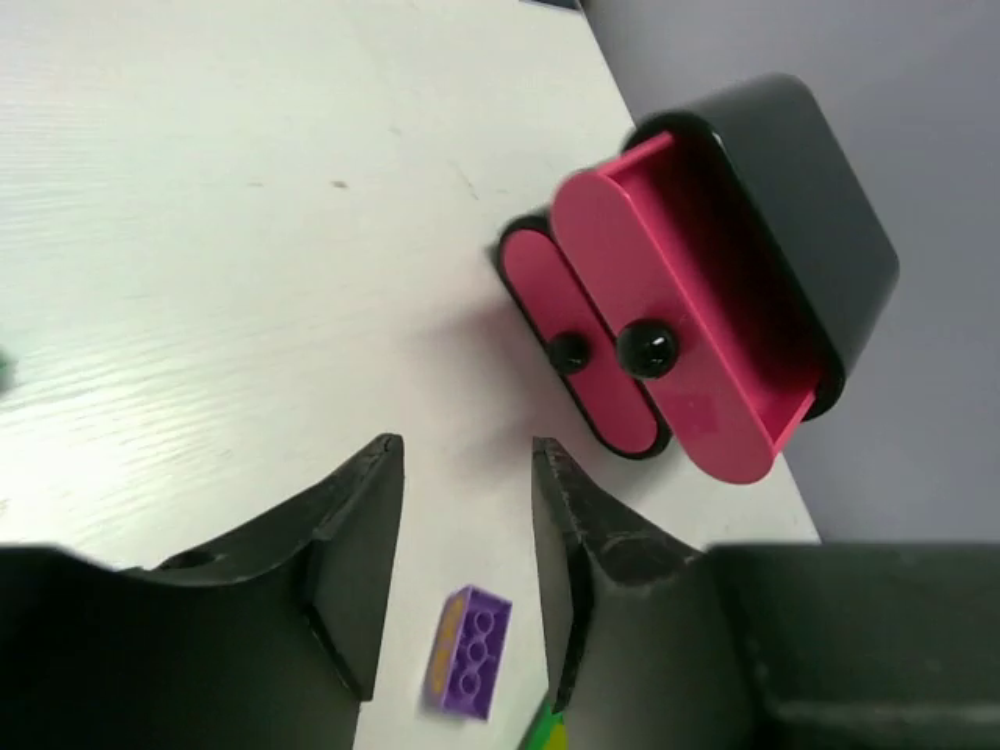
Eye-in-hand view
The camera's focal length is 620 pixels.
Input: What width must the gripper clear to close on the purple lego?
Output: 36 millimetres
